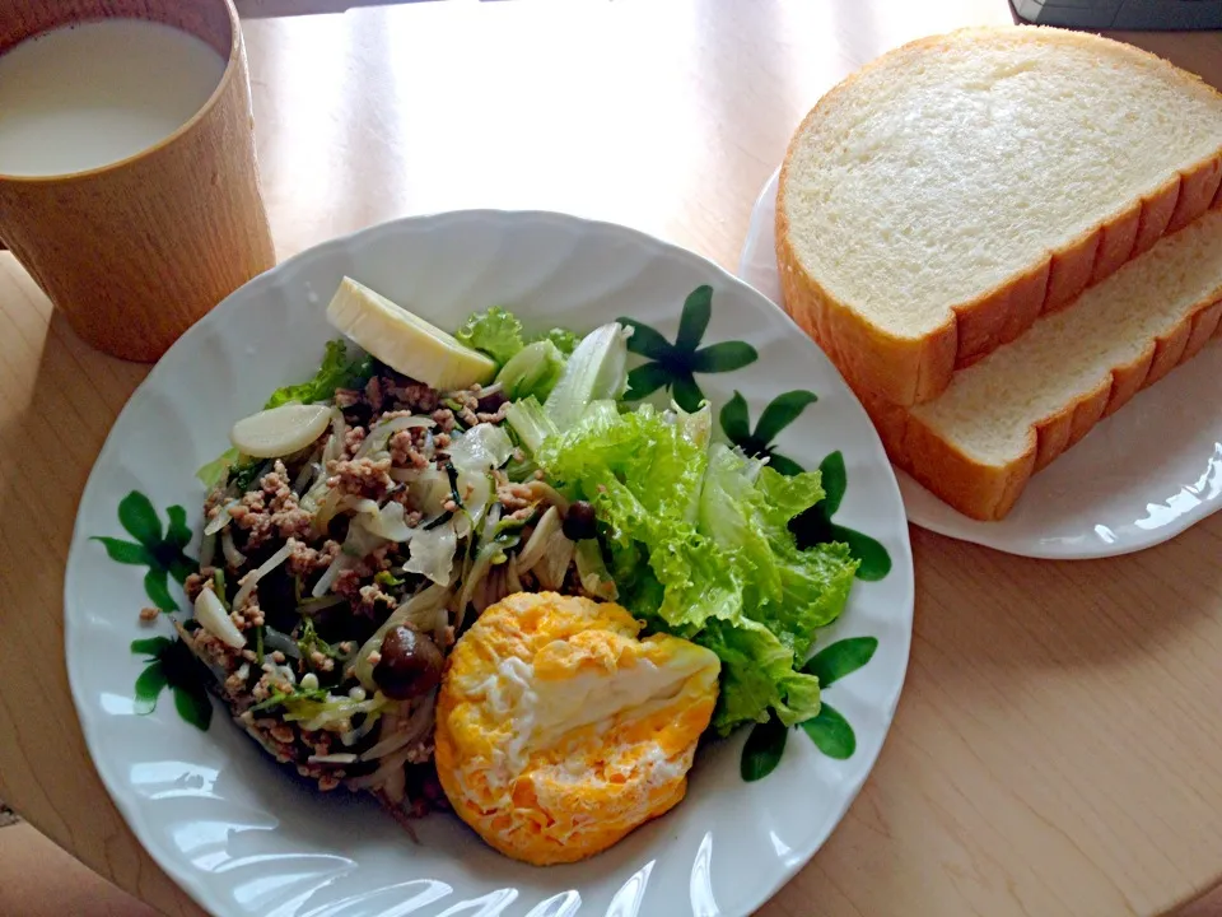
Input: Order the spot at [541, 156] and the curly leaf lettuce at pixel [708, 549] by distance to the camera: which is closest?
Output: The curly leaf lettuce at pixel [708, 549].
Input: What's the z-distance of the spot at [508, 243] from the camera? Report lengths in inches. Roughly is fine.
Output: 21 inches.
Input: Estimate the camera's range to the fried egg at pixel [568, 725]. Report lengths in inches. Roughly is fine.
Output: 17 inches.
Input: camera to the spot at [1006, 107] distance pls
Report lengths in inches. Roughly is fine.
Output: 23 inches.
